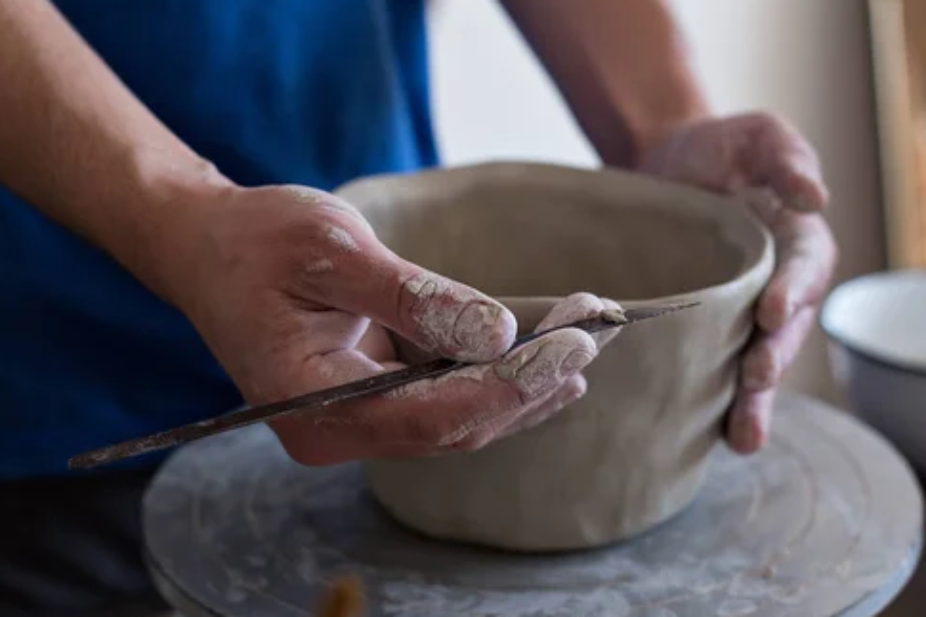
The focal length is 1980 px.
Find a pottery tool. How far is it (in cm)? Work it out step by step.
Pixel: (338, 394)
Edges: (69, 463), (694, 302)
Apparent size = √((694 − 69)² + (463 − 302)²) = 645 px
Physical size ≈ 18.8 cm
Distance = focal length × physical size / apparent size = 1980 × 18.8 / 645 = 57.7 cm
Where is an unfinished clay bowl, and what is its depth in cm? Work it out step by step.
Pixel: (629, 379)
Edges: (568, 547), (590, 172)
Apparent size = √((590 − 568)² + (547 − 172)²) = 376 px
Physical size ≈ 13.1 cm
Distance = focal length × physical size / apparent size = 1980 × 13.1 / 376 = 69.0 cm
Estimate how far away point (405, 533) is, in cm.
70.7
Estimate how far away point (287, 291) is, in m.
0.613
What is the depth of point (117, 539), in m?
0.849
